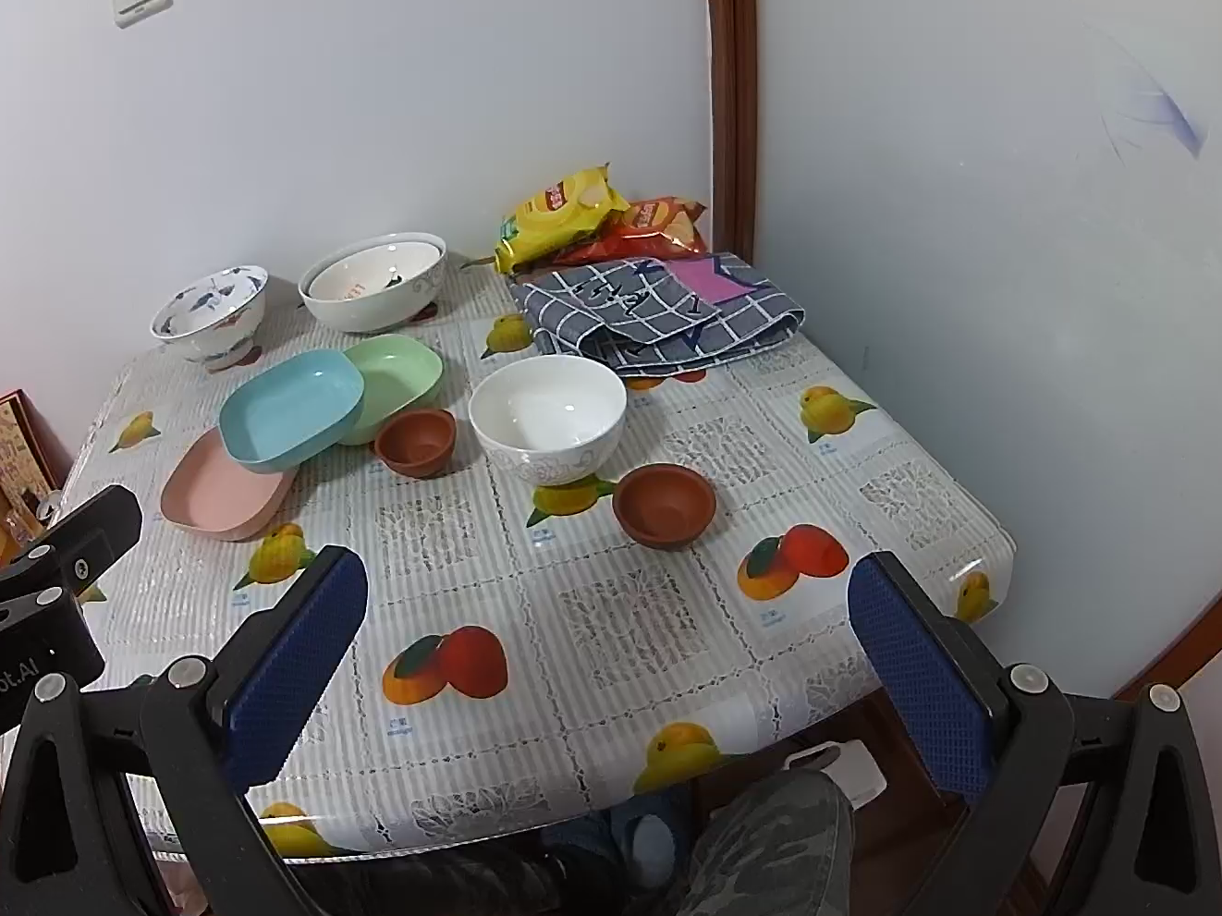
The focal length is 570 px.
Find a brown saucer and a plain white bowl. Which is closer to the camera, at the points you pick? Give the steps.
Brown saucer: at (661, 505), depth: about 41.3 cm
Plain white bowl: at (404, 259), depth: about 72.6 cm
Depths: 41.3 < 72.6
Closer: brown saucer
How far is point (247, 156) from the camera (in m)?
0.61
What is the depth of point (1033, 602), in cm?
45.1
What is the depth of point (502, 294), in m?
0.71
